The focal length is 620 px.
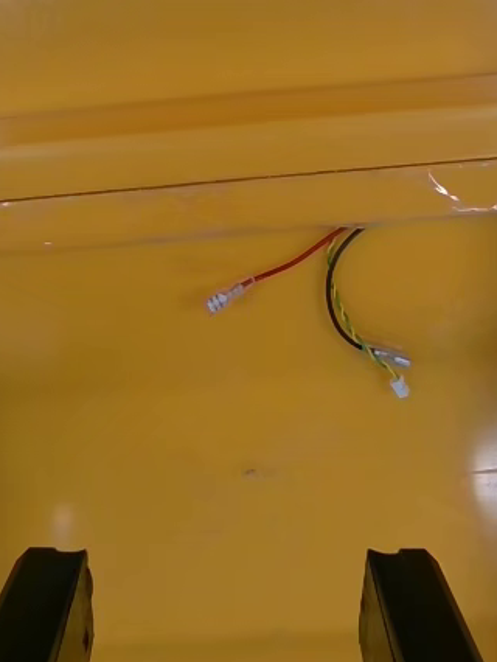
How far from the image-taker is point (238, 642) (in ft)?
1.08

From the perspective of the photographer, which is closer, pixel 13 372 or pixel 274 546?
pixel 13 372

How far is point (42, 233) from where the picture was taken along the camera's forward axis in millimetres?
173

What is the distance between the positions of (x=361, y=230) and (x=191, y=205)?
0.305 feet

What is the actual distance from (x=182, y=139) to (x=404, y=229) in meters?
0.11

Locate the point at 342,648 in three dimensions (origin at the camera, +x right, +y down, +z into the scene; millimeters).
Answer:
(48, 162, 332)

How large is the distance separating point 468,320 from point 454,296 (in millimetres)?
13

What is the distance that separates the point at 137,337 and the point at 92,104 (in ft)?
0.31

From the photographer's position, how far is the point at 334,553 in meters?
0.31

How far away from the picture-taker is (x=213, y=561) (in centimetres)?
30.7

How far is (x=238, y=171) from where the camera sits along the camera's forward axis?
16.8cm

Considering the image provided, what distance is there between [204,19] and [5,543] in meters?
0.25

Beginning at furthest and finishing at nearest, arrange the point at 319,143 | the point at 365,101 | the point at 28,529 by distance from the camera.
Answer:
1. the point at 28,529
2. the point at 365,101
3. the point at 319,143

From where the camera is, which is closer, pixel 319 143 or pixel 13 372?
pixel 319 143

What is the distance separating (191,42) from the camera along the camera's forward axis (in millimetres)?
211

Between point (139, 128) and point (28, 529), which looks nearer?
point (139, 128)

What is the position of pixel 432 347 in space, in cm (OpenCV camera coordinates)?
(7.8, 0.6, 26.3)

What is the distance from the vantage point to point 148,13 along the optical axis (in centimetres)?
20.6

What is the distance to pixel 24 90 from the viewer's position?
0.21 m

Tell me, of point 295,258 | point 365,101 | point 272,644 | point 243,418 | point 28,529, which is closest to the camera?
point 365,101

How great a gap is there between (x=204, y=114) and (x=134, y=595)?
0.24 meters

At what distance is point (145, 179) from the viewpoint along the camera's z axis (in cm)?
16.8

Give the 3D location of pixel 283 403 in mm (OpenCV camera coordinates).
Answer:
(15, 31, 272)
